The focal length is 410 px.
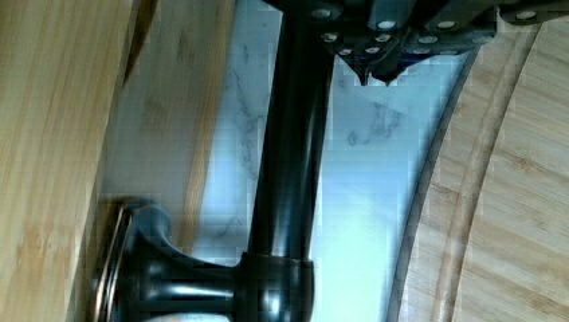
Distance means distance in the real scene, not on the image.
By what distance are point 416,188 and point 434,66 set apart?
2.62 inches

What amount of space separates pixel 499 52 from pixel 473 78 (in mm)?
19

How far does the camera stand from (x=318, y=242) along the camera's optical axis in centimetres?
20.7

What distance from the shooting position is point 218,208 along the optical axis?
0.21 m

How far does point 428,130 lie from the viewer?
0.710 feet

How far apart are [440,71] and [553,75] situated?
0.05m

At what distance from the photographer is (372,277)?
0.20 metres

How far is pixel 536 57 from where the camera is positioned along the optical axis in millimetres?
209

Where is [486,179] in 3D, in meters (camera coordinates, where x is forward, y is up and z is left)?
(0.200, -0.011, -0.094)

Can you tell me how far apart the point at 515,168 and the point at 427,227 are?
2.02 inches

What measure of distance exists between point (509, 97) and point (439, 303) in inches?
4.20

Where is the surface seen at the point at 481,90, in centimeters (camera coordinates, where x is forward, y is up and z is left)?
(20.7, 3.3, -9.5)

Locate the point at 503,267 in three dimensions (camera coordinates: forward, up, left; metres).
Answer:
(0.196, -0.052, -0.101)

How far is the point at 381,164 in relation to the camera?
21.4cm

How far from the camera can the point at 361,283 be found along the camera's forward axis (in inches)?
8.02

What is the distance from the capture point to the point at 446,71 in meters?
0.22

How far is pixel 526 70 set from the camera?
20.8 cm
